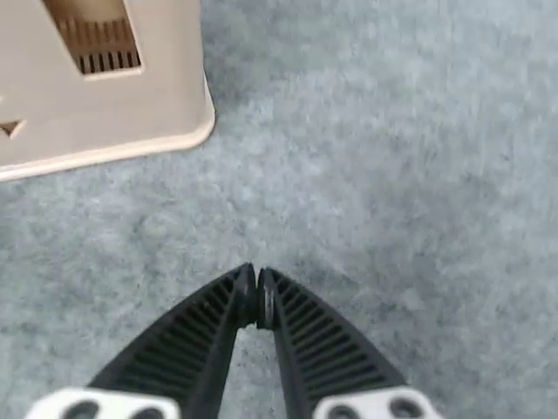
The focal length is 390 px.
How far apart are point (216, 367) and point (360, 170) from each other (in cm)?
13.8

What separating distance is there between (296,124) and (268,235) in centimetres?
6.5

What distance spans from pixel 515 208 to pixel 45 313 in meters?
0.227

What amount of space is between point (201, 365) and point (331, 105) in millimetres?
166

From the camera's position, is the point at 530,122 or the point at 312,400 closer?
the point at 312,400

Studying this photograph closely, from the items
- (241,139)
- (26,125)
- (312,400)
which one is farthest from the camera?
(241,139)

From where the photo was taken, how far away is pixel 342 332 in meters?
0.099

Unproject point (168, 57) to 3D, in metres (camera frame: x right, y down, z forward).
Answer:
(-0.043, -0.056, 0.144)

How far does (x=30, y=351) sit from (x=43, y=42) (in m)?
0.118

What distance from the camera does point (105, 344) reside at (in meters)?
0.162

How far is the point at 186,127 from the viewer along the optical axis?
0.191 metres

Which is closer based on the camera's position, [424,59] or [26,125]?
[26,125]

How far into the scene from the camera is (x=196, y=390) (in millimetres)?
80

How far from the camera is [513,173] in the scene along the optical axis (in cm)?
21.3

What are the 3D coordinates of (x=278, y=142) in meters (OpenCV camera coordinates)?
(-0.004, -0.035, 0.206)

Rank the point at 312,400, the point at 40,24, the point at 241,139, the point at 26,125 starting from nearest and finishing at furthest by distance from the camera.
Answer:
the point at 312,400 → the point at 40,24 → the point at 26,125 → the point at 241,139

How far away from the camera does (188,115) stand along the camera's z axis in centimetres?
18.3

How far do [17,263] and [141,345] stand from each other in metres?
0.116

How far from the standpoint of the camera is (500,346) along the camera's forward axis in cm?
17.7

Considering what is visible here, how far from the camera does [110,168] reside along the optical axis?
0.628 ft

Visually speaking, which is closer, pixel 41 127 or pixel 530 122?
pixel 41 127

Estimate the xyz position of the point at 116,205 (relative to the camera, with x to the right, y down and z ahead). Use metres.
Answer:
(-0.079, -0.002, 0.185)

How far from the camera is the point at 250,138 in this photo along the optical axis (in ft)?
0.674
